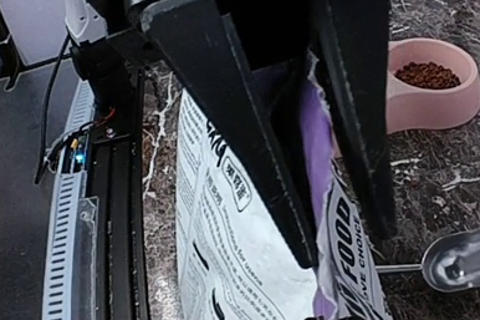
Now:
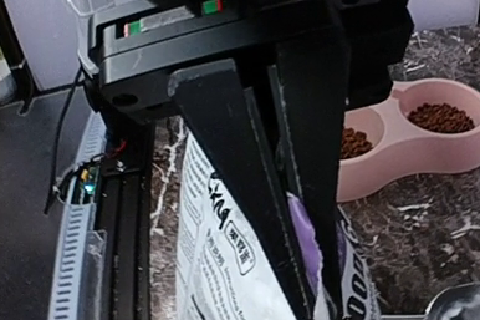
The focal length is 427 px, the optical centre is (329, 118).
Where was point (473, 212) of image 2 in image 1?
[462, 165]
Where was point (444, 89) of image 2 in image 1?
[430, 48]
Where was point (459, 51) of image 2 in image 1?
[443, 14]
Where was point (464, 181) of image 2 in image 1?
[452, 136]
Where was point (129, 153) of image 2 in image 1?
[119, 120]
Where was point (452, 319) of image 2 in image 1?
[447, 268]
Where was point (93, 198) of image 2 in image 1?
[84, 166]
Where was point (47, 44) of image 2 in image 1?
[32, 18]
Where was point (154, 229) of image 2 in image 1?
[147, 193]
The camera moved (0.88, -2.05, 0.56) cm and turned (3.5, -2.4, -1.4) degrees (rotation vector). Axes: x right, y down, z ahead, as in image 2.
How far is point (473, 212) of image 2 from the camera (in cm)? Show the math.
In image 1: (462, 165)
Lens distortion: too large to triangulate
Depth by eye: about 48.6 cm
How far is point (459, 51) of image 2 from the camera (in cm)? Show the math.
In image 1: (443, 14)
Lens distortion: too large to triangulate
Depth by eye: about 79.5 cm
